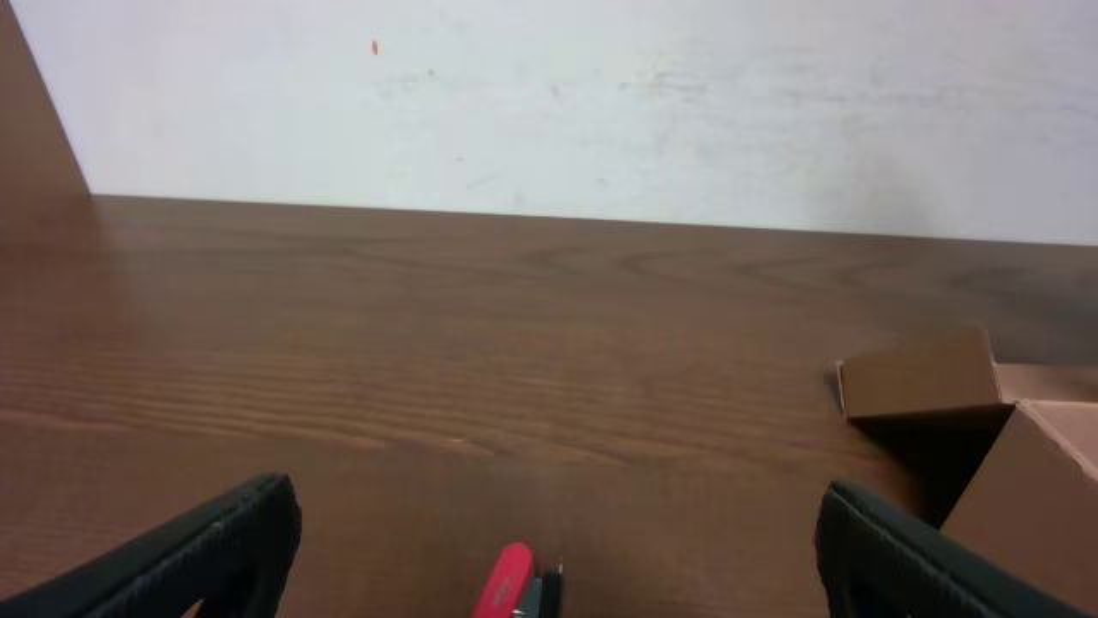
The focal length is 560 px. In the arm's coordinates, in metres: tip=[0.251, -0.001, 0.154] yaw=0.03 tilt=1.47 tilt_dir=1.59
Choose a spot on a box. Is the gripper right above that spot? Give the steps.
Box: pixel (1023, 515)
Going straight down, the gripper lands: below the image
Offset right in the image ≈ 0.183 m
Offset up in the image ≈ 0.075 m
Image right, in the arm's axes = (cos(yaw), sin(yaw)) = (cos(0.03), sin(0.03)) = (1.000, 0.030)
Image up, in the arm's axes = (-sin(yaw), cos(yaw)) = (-0.030, 1.000)
Move = offset right · image right + offset up · image up = 0.183 · (1.000, 0.030) + 0.075 · (-0.030, 1.000) = (0.181, 0.080) m
Goal = tip + move = (0.251, -0.001) + (0.181, 0.080) = (0.432, 0.079) m
Length of the move = √(0.181² + 0.080²) = 0.198 m
Lined up (within 0.02 m)? 0.198 ≥ 0.02, so no
